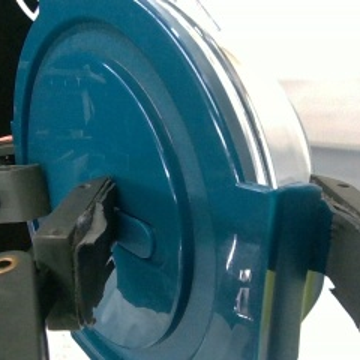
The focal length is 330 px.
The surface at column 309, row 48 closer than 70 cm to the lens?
yes
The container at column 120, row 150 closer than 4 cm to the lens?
no
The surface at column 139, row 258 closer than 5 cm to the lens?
no
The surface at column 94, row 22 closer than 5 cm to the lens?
no
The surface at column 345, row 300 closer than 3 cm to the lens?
no
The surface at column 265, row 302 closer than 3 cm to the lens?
no
